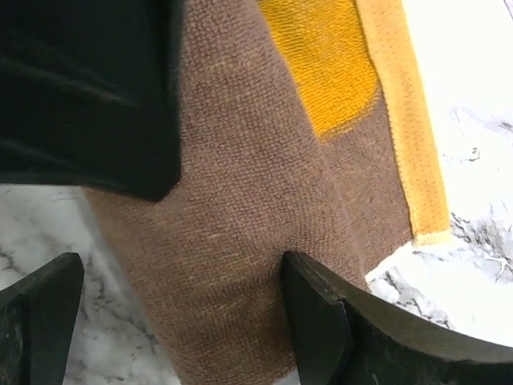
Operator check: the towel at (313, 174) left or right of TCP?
My answer: right.
